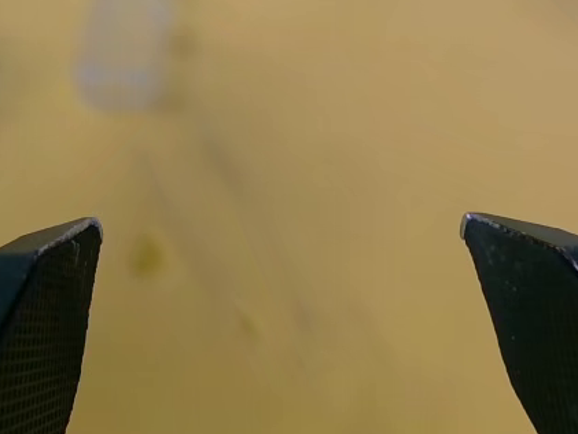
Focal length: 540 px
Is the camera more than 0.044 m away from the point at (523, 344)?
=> yes
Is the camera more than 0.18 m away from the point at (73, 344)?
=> no
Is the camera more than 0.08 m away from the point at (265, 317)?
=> yes
